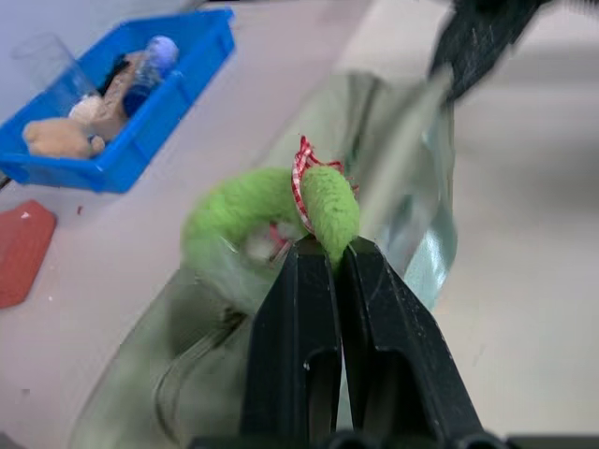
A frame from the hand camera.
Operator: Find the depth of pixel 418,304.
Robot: 6.7 cm
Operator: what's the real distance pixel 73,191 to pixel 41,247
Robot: 10.2 cm
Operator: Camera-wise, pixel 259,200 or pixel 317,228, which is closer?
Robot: Pixel 317,228
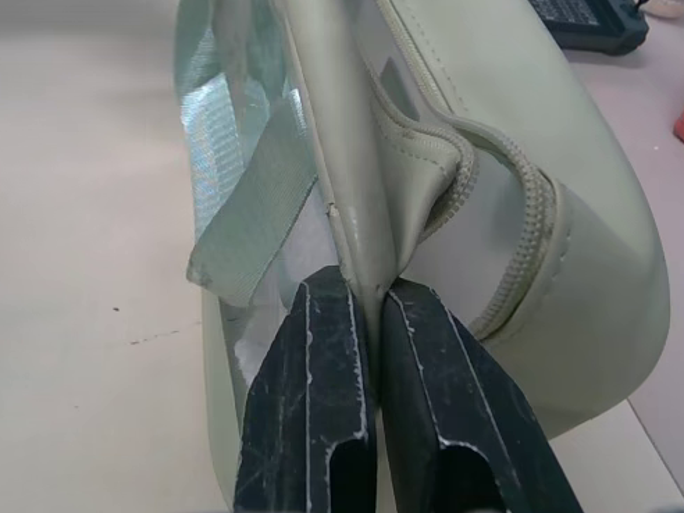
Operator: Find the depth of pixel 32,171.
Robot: 25.6 cm
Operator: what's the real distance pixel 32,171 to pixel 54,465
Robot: 13.9 cm
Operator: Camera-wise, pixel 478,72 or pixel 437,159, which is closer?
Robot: Pixel 437,159
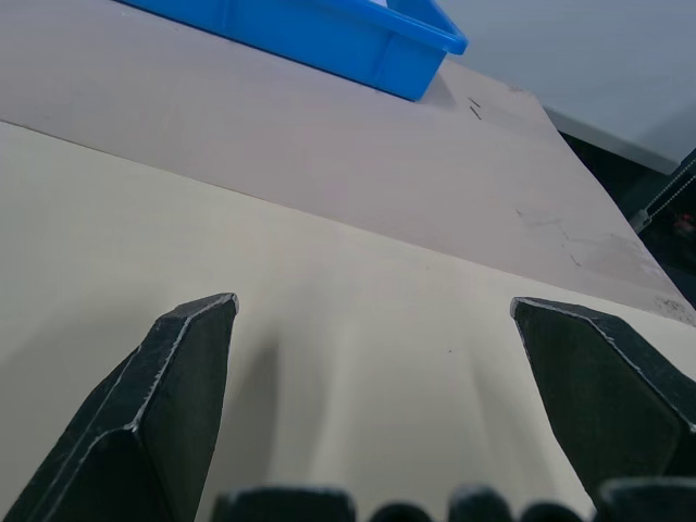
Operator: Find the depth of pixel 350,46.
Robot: 33.0 cm
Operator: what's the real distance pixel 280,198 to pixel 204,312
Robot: 12.3 cm
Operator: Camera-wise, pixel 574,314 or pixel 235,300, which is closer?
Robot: Pixel 574,314
